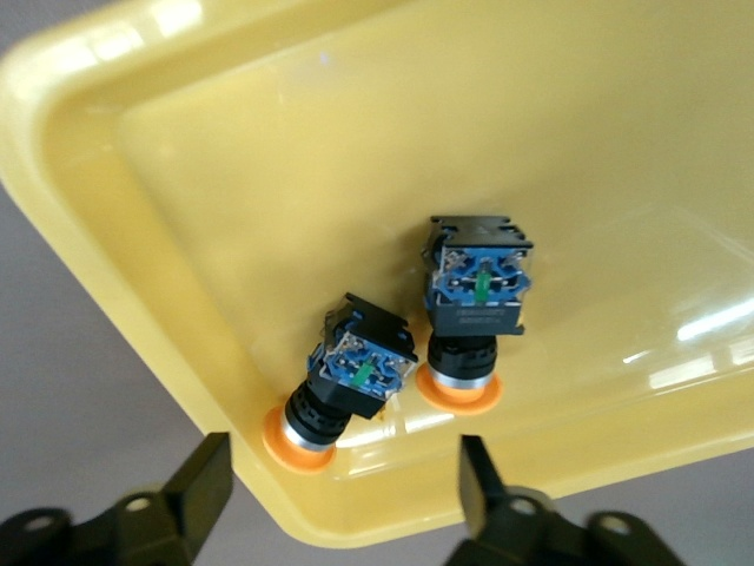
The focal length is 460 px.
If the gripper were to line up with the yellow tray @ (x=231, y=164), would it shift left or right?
Left
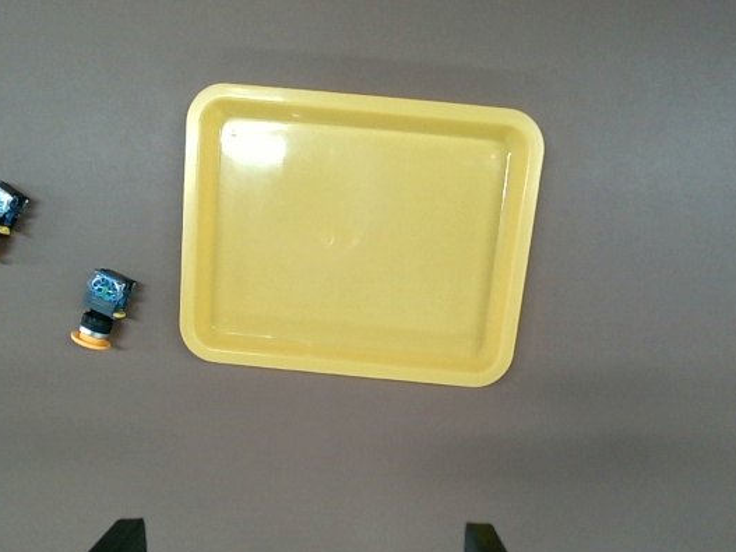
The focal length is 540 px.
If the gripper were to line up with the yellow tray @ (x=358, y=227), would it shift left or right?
Right
